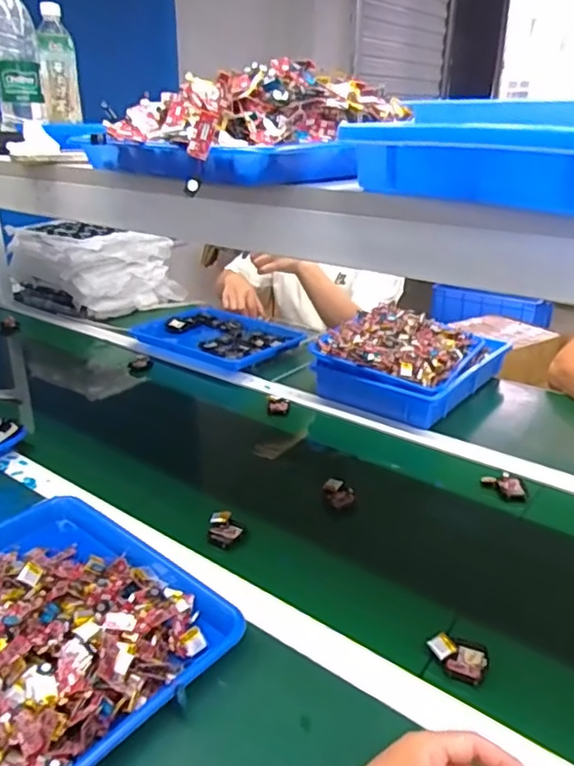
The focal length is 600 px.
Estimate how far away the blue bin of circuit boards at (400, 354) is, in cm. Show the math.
Opposite edges: (318, 339), (477, 391)
Physical size ~ 31.3 cm
Size in the image = sqrt((477 - 318)**2 + (391 - 339)**2) = 167 px
Depth = focal length * physical size / size in the image = 600 * 31.3 / 167 = 112.5 cm
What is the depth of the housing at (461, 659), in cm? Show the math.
Opposite edges: (425, 644), (488, 668)
Physical size ~ 6.3 cm
Size in the image = sqrt((488 - 425)**2 + (668 - 644)**2) = 67 px
Depth = focal length * physical size / size in the image = 600 * 6.3 / 67 = 56.4 cm
